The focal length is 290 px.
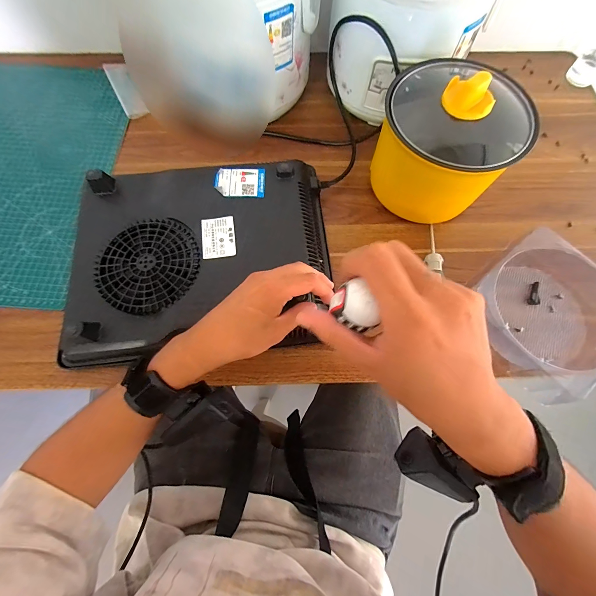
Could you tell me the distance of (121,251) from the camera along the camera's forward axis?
0.353m

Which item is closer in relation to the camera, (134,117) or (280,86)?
(280,86)

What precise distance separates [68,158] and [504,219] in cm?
68.1

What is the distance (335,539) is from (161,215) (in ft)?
1.624

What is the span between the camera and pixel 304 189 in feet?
1.292

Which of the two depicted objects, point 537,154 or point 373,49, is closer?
point 373,49

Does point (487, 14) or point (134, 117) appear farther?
point (134, 117)

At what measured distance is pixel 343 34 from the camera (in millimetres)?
397

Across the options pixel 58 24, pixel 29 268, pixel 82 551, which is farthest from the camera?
pixel 58 24

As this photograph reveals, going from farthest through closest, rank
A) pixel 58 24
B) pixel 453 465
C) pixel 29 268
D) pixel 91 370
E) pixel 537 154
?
1. pixel 58 24
2. pixel 537 154
3. pixel 29 268
4. pixel 91 370
5. pixel 453 465

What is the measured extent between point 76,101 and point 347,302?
61.3 centimetres

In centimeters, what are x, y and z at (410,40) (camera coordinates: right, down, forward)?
(14.2, -32.3, 36.3)

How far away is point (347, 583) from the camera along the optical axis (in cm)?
31.0

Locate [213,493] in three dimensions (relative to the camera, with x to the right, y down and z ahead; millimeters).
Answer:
(-122, 281, 414)

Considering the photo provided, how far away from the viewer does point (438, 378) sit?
16.3 centimetres

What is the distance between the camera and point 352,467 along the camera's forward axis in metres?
0.464

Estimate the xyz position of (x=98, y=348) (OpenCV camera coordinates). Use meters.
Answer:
(-0.232, 0.058, 0.336)

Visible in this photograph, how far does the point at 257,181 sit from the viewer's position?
387 mm

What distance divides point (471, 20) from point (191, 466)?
2.401ft

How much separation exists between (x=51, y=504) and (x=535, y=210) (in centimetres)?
67.7

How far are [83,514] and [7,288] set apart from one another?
0.324 m

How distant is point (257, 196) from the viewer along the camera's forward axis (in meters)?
0.380

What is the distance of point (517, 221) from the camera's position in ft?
1.427
